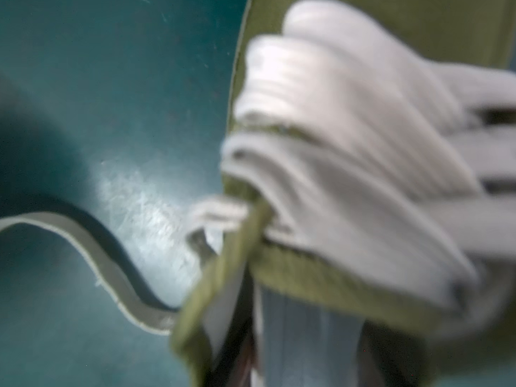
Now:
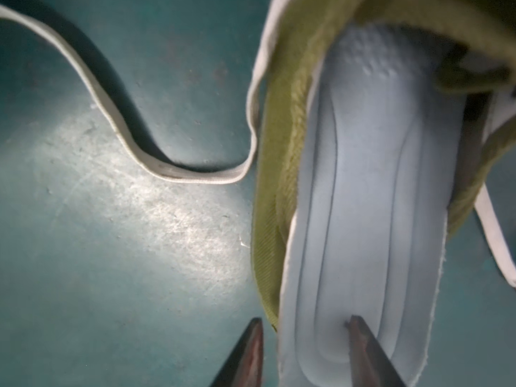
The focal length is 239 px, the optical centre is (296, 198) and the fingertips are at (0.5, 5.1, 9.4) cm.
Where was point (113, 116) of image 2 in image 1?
[115, 286]
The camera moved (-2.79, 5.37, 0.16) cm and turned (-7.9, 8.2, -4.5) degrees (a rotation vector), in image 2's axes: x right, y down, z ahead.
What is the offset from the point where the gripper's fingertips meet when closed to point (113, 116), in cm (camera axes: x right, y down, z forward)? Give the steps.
Match in image 1: (115, 286)
Lens distortion: small, but non-square pixels can throw off triangulation
Estimated depth ≈ 11.7 cm
Right of the camera ≈ -9.0 cm
Down from the camera ≈ -3.8 cm
Offset = (right, down, depth) - fingertips = (-9.0, -3.8, 11.7) - (0.5, 5.1, 9.4) = (-9.5, -8.9, 2.3) cm
If I closed now, would that point be between the fingertips? no
